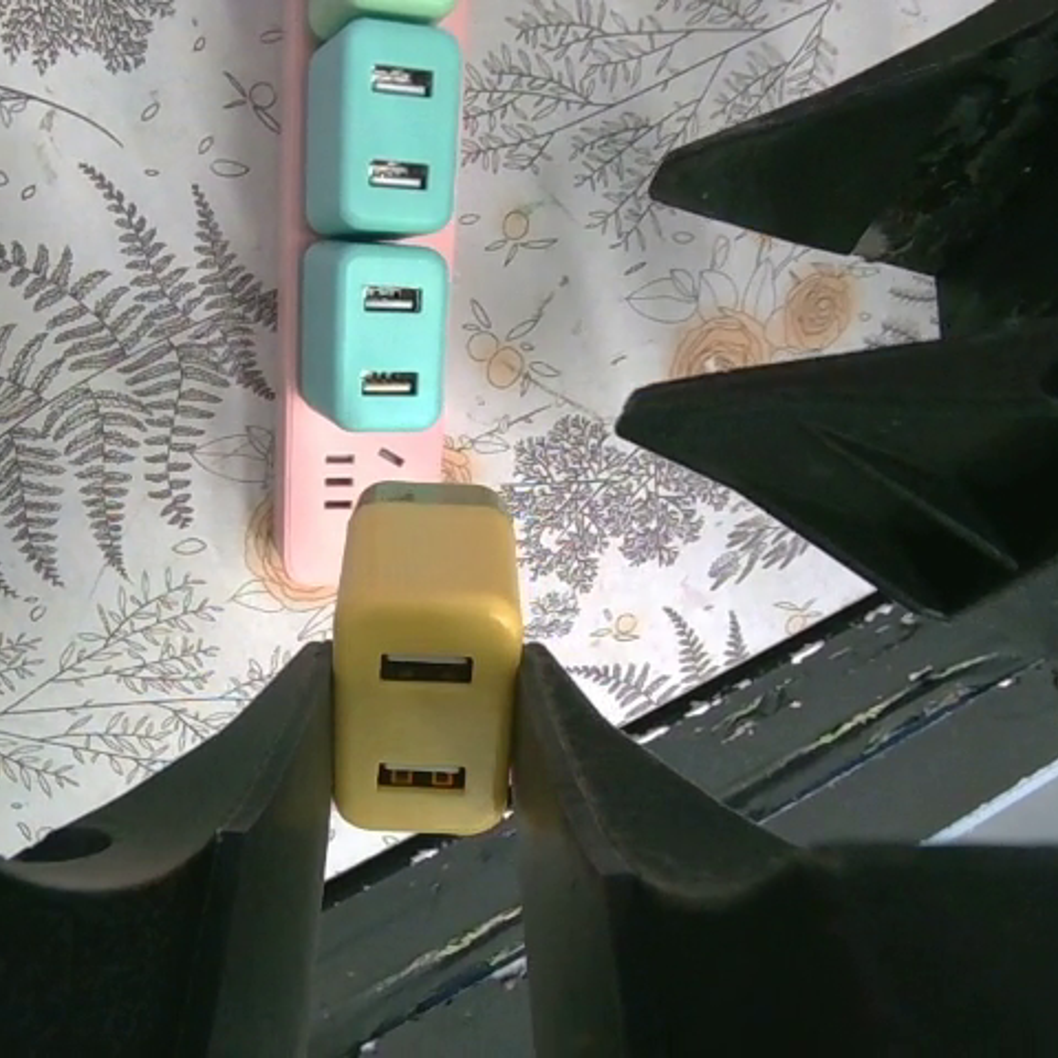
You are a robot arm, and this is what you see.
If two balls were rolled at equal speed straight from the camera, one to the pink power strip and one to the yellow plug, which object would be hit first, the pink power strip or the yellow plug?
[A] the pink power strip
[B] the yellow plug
B
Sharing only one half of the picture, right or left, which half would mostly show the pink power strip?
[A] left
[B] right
A
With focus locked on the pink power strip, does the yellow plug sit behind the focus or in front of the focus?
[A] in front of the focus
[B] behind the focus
A
